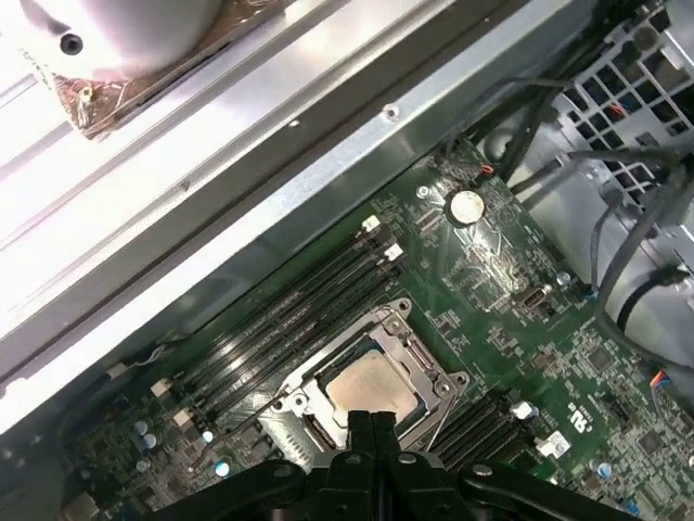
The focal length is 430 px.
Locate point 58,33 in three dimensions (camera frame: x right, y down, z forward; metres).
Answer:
(-0.162, -0.132, 0.241)

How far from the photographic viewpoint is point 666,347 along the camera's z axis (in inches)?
10.85

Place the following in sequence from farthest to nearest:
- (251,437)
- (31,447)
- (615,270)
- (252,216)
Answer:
(251,437) > (615,270) > (31,447) > (252,216)

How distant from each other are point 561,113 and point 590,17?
5.5cm

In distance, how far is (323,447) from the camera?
244mm

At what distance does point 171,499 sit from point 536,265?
0.839 feet

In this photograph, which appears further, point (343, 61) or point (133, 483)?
point (343, 61)

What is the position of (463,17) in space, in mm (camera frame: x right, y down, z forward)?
(31, -65, 113)

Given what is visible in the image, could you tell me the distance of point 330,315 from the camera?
254 millimetres

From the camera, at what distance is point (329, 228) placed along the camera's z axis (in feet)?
0.84

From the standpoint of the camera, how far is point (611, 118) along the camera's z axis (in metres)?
0.25

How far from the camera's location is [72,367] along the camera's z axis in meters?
0.10

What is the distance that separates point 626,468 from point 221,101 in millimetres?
343

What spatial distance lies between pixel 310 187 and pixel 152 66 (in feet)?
0.73

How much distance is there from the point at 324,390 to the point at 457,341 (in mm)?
84

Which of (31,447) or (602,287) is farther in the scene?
(602,287)

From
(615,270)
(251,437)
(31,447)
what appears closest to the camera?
(31,447)

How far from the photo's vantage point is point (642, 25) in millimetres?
196

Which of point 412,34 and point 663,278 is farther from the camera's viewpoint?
point 663,278

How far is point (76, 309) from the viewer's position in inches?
4.13

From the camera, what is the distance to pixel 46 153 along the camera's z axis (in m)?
0.28

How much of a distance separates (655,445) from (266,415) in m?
0.23

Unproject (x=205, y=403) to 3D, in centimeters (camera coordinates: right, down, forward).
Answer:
(-8.0, 7.9, 24.6)
